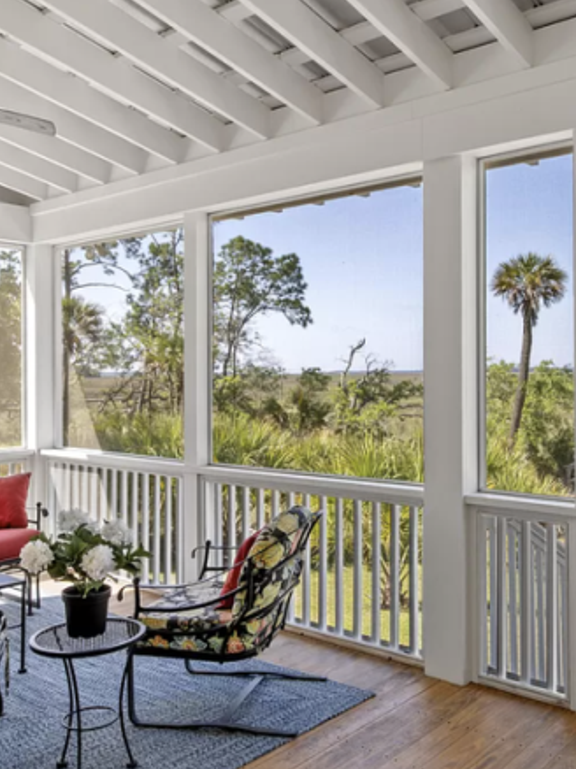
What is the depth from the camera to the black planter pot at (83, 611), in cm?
318.0
